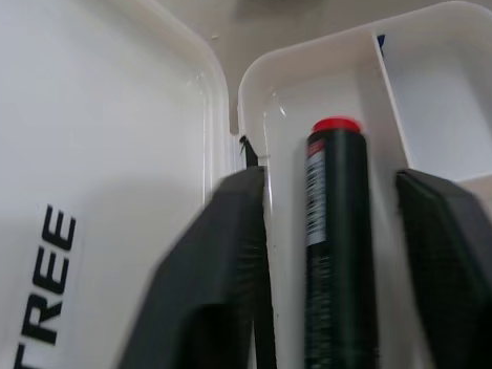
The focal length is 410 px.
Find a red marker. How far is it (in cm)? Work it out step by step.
Location: (339, 247)
Edges: (305, 261), (372, 261)
Apparent size = 372 - 305 = 67 px
Physical size: about 1.8 cm
Depth = focal length * physical size / apparent size = 410 * 1.8 / 67 = 11.0 cm
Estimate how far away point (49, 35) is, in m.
0.12
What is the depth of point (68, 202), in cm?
9.9
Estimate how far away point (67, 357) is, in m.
0.09
